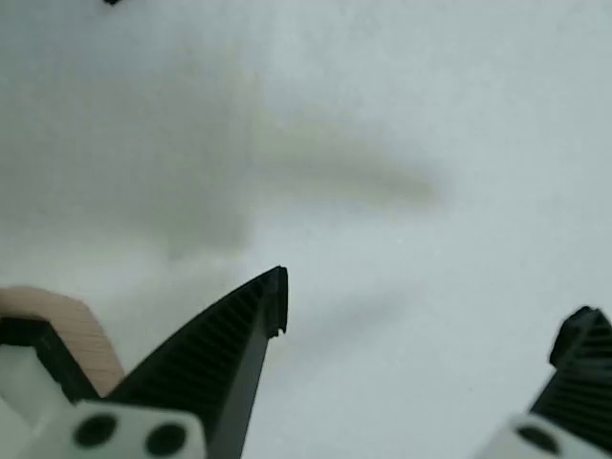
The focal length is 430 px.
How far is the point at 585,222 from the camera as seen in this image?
164 mm

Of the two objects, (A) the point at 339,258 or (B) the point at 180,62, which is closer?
(B) the point at 180,62

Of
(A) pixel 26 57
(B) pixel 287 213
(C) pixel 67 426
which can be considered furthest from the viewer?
(B) pixel 287 213

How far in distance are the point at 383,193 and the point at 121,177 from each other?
0.081 meters

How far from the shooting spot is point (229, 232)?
5.43 inches

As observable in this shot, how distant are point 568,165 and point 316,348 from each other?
11.1cm

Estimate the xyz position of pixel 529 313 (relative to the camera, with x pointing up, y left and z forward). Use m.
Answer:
(-0.036, -0.092, 0.176)

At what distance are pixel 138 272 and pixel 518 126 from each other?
0.432ft

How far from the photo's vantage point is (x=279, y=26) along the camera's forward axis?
11.8 centimetres

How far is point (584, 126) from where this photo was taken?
0.148 m

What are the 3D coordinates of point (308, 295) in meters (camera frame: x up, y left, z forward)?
(-0.025, -0.003, 0.153)

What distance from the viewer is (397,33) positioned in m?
0.125

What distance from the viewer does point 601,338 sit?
97 mm

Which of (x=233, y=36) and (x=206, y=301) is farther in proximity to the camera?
(x=206, y=301)

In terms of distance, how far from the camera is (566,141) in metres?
0.149

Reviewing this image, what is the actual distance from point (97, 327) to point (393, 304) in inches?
4.03

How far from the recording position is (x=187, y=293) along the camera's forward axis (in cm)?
14.3

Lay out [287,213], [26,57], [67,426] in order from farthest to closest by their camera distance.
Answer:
[287,213], [26,57], [67,426]

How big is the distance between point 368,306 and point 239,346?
73 mm

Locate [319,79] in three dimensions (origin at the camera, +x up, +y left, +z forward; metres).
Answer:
(0.041, -0.006, 0.126)

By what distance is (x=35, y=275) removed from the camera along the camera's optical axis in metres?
0.131

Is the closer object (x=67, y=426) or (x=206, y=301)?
(x=67, y=426)

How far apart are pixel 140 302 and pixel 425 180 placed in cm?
10.2
